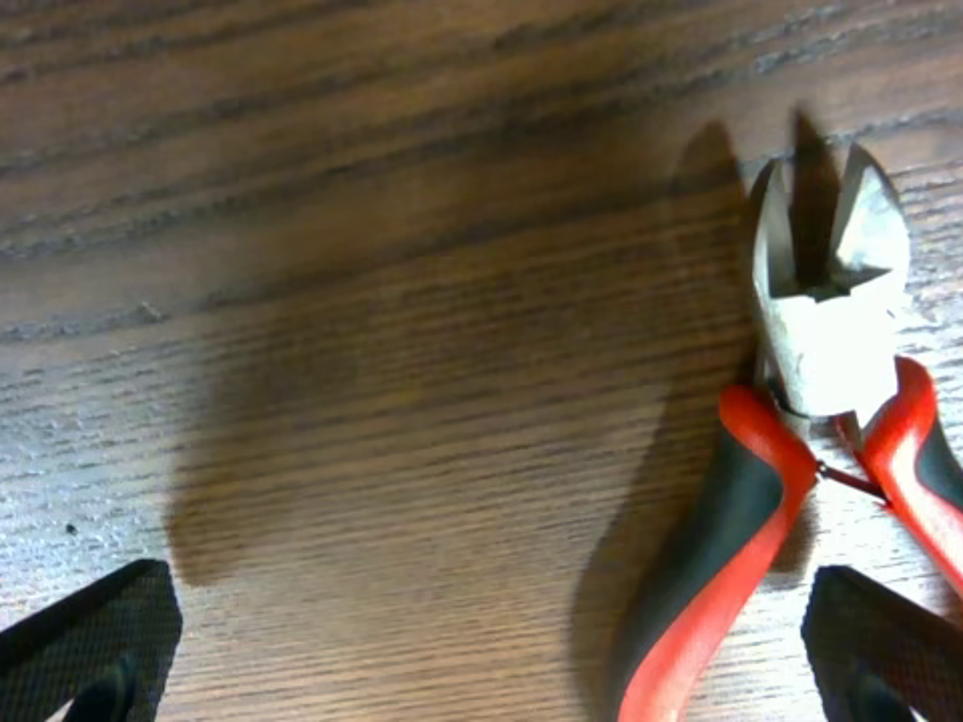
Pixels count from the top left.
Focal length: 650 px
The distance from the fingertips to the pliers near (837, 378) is 2 inches.
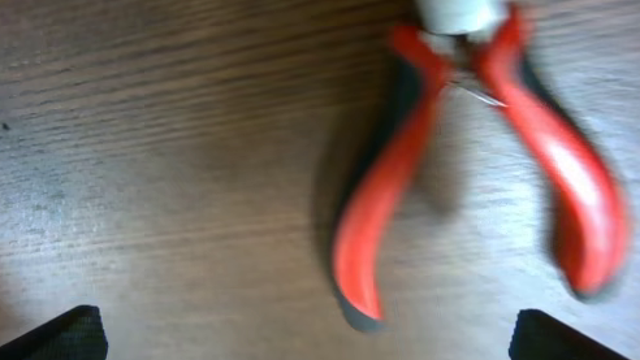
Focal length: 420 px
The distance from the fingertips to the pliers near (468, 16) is 3 inches.
